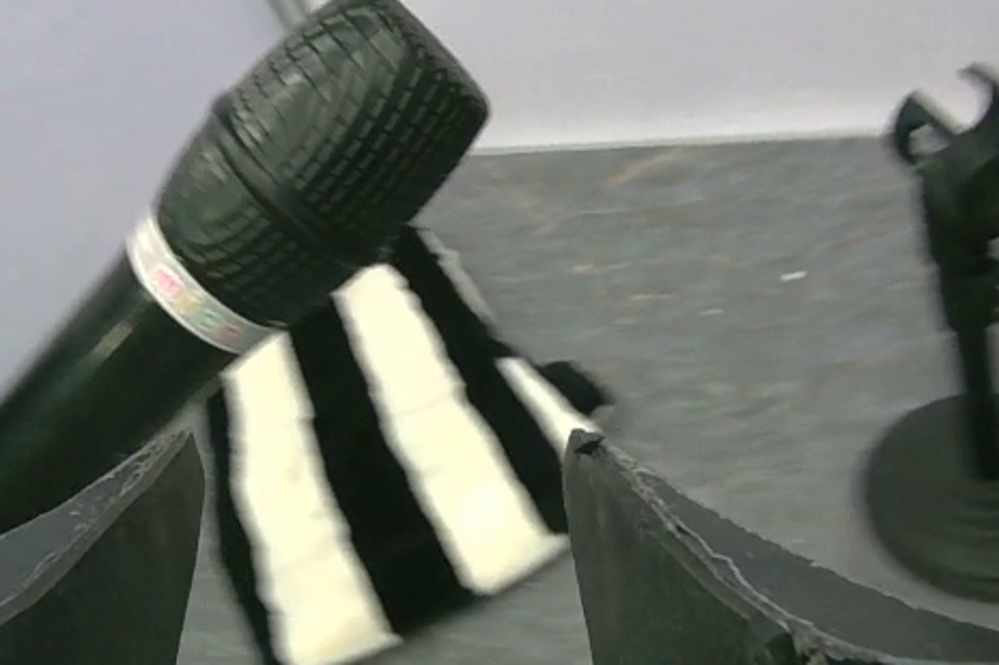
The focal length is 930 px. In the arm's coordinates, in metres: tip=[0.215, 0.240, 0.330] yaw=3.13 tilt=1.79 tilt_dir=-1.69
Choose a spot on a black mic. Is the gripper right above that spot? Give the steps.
Black mic: at (330, 145)
Where the gripper would land: below the picture
Offset right in the picture: about 0.006 m
Offset up in the picture: about 0.045 m
Picture right, in the arm's axes = (cos(yaw), sin(yaw)) = (cos(3.13), sin(3.13)) = (-1.000, 0.012)
Picture up, in the arm's axes = (-sin(yaw), cos(yaw)) = (-0.012, -1.000)
Move = offset right * picture right + offset up * picture up = 0.006 * (-1.000, 0.012) + 0.045 * (-0.012, -1.000) = (-0.007, -0.045) m
Target = tip + move = (0.215, 0.240) + (-0.007, -0.045) = (0.208, 0.195) m
Distance to move = sqrt((-0.007)^2 + (-0.045)^2) = 0.046 m
Lined up (within 0.02 m)? 0.046 >= 0.02, so no
